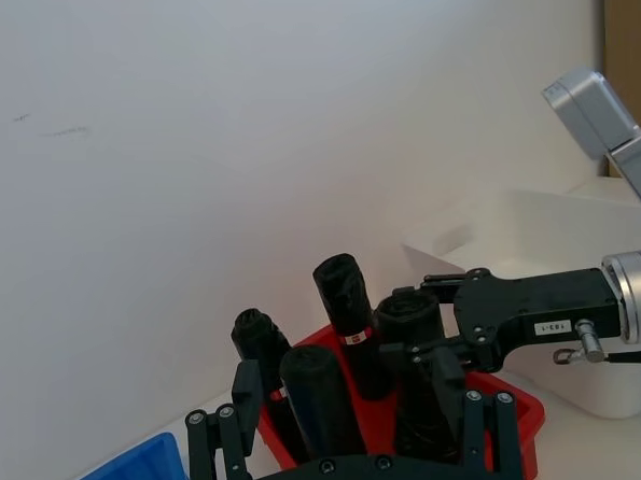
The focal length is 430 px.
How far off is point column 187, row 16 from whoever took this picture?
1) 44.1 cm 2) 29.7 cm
1)
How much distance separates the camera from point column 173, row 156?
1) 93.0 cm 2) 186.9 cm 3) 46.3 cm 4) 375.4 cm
3)
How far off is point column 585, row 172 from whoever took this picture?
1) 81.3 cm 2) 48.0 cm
1)
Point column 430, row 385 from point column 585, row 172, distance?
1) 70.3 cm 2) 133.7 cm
1)
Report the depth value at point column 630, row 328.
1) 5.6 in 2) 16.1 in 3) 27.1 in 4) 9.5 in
4)
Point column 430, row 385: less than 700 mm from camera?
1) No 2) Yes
2)
